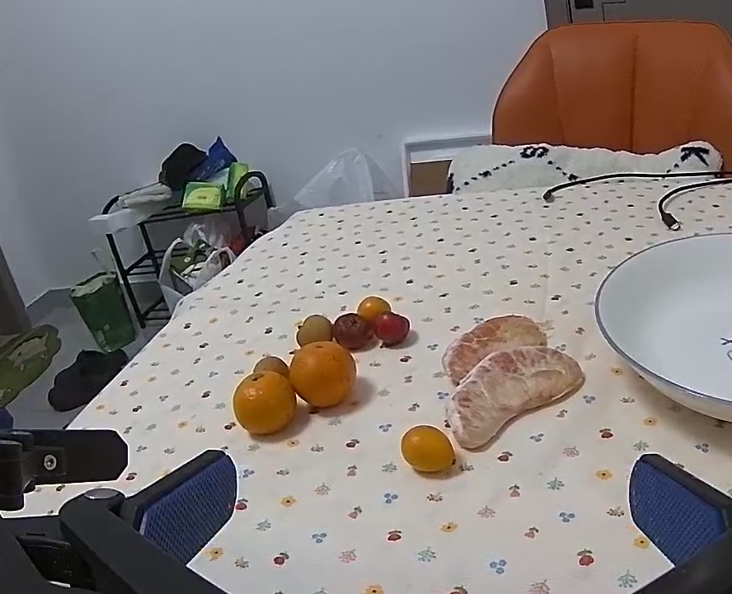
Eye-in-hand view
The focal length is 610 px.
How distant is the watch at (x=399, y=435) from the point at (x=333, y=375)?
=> I can't see the watch here.
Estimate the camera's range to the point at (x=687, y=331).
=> 14.1 inches
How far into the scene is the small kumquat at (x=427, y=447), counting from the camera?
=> 12.0 inches
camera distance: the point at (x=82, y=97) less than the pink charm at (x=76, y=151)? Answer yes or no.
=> I can't tell, because I don't see any pink charm.
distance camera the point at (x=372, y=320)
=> 17.7 inches
